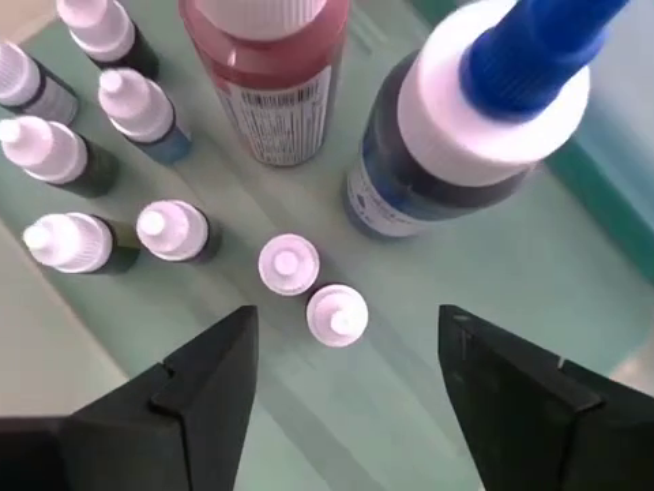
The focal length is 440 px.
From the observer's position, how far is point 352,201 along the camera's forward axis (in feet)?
0.473

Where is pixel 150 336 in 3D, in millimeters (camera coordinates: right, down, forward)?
(-65, 33, 160)

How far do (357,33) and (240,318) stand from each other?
128mm

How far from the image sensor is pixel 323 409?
16.1 centimetres

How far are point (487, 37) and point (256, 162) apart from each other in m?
0.115

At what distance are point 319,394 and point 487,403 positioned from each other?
9.0cm

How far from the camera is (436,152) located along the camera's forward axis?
77 mm

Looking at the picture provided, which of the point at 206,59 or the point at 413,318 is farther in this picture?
the point at 413,318

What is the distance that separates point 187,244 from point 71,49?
102 millimetres

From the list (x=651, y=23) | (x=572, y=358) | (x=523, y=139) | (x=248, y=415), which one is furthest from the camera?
(x=572, y=358)

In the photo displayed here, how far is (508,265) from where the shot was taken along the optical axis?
169 millimetres

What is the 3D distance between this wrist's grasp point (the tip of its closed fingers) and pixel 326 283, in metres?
0.057

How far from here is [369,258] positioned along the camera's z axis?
16.7cm

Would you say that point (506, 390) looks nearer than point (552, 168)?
Yes

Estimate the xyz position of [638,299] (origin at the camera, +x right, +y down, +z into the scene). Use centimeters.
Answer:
(11.8, 2.0, 17.0)

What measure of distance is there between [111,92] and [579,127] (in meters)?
0.147

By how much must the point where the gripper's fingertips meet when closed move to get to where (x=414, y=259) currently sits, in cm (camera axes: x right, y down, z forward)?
(2.6, -1.4, 5.8)

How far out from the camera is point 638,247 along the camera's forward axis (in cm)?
16.2

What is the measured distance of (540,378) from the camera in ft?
0.224

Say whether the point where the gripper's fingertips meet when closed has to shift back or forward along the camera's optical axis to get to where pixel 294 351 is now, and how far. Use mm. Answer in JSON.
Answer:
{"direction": "forward", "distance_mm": 53}

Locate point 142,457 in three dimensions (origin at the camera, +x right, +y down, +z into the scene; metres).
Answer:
(-0.020, 0.023, 0.047)

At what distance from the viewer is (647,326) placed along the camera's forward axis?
6.66 inches

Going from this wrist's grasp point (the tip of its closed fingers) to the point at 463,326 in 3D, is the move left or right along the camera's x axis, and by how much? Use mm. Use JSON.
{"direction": "right", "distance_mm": 21}

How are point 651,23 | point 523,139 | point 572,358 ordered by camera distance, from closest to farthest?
1. point 523,139
2. point 651,23
3. point 572,358

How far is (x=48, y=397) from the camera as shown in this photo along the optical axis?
0.154 m

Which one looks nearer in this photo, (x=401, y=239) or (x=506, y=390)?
(x=506, y=390)
